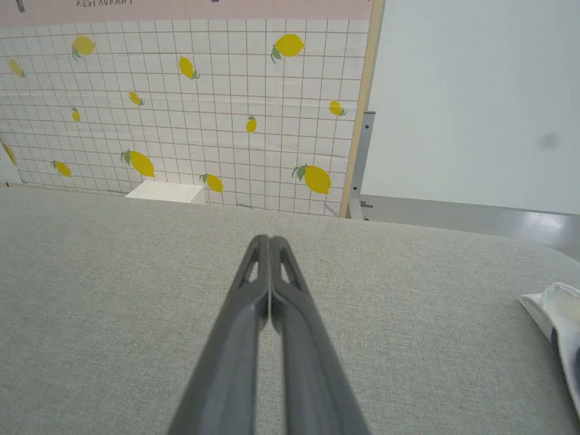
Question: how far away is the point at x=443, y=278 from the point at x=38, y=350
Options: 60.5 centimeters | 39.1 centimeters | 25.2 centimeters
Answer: 39.1 centimeters

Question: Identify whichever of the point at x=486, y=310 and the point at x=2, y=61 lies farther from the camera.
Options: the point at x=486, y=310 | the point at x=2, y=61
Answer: the point at x=2, y=61

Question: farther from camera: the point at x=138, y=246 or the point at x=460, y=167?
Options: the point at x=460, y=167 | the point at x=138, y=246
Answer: the point at x=460, y=167

